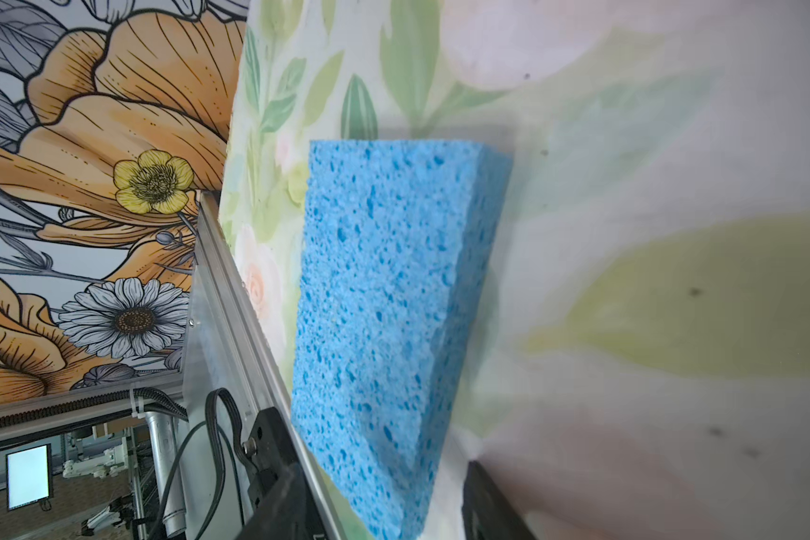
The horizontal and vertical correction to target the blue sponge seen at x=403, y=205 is 0.7 cm right and 6.9 cm up.
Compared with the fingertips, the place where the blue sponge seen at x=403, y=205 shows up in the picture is higher.
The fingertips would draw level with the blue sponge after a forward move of 2.9 cm.
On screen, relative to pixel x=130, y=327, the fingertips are lower.
